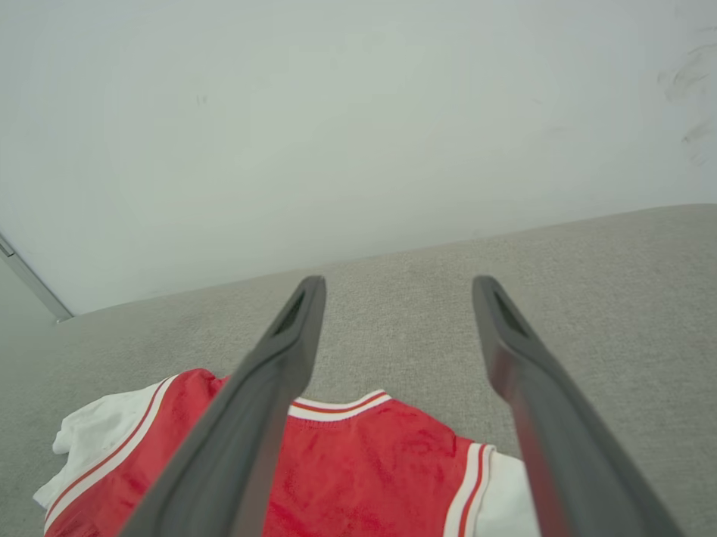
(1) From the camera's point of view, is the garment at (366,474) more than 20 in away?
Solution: nope
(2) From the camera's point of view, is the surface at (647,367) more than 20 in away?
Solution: nope
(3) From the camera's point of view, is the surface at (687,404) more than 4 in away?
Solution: yep
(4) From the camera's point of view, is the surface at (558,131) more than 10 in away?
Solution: yep
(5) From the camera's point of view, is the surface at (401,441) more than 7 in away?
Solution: yep
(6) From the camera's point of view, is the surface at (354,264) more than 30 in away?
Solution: nope
